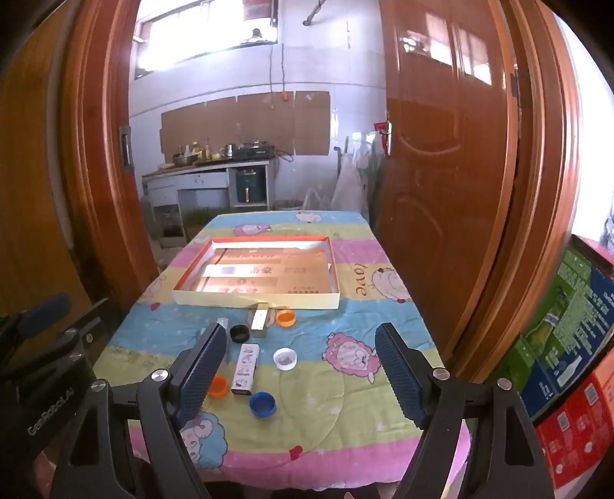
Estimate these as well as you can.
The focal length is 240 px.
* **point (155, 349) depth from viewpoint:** 0.3 m
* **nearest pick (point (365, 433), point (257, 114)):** point (365, 433)
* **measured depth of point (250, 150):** 1.7 m
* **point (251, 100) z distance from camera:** 1.9 m
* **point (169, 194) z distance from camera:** 1.8 m
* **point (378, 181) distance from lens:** 1.7 m
